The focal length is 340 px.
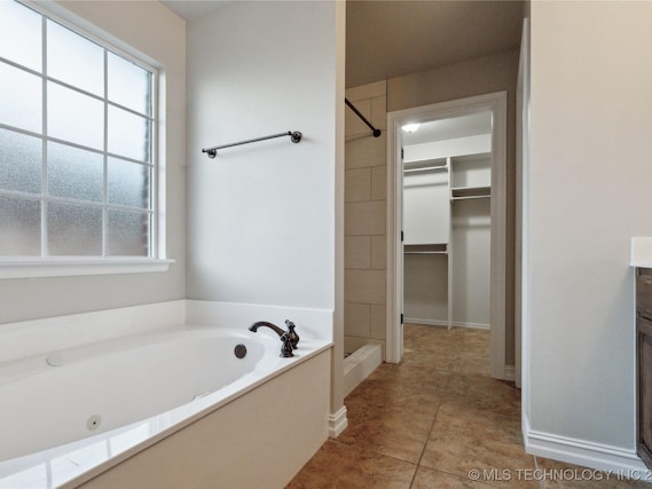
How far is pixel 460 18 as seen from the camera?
2.15 m

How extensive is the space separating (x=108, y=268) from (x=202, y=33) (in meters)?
1.54

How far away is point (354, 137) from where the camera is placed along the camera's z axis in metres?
2.92

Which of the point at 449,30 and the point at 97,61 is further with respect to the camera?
the point at 449,30

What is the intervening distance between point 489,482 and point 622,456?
573 mm

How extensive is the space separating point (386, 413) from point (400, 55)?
2.44 meters

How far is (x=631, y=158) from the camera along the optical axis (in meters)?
1.43

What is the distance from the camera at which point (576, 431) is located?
1.49m

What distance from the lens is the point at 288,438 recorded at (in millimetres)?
1291

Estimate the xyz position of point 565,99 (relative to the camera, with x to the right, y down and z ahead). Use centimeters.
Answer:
(104, -63, 152)

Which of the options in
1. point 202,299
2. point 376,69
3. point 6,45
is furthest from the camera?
point 376,69

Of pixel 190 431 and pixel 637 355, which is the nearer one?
pixel 190 431

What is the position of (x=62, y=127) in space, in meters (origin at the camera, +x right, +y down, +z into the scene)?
(-1.27, -0.56, 1.57)

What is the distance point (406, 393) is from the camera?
2.19 meters

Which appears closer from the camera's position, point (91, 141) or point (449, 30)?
point (91, 141)

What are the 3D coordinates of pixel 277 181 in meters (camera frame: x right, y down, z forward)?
(-0.26, -0.34, 1.82)

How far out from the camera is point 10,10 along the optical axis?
4.61ft

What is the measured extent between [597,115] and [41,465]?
2.14 m

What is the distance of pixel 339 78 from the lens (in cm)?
174

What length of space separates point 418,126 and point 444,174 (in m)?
0.85

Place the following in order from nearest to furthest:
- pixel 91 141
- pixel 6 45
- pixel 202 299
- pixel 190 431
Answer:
pixel 190 431 < pixel 6 45 < pixel 91 141 < pixel 202 299

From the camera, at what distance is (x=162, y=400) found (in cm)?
156

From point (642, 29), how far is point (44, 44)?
2.58 meters
